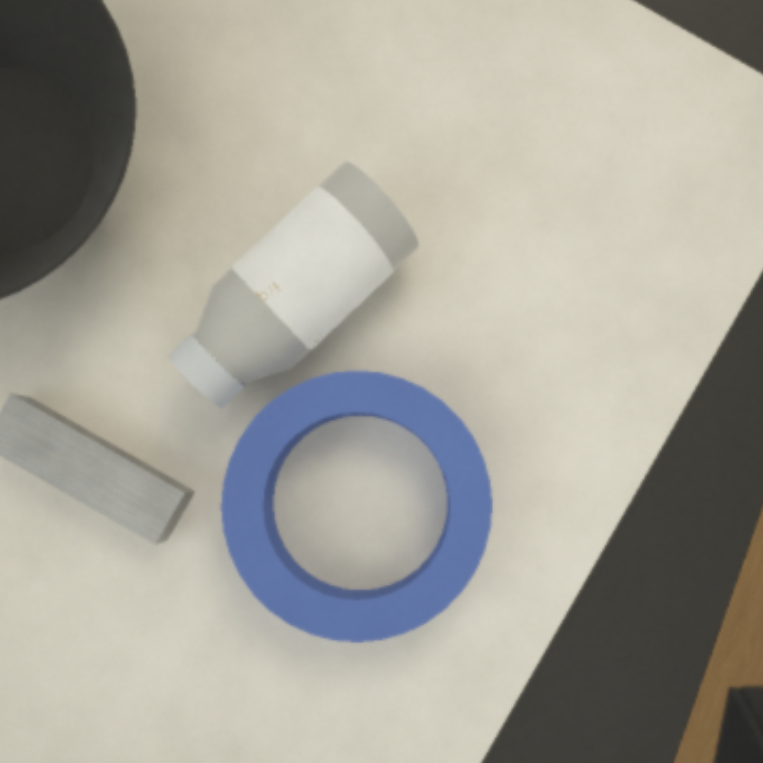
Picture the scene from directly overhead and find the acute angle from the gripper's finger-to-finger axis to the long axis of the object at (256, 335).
~44°
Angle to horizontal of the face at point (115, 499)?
~0°
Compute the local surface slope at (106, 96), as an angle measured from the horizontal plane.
~54°
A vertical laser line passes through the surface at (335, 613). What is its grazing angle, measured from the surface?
~90°
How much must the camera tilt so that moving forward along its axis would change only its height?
~6°
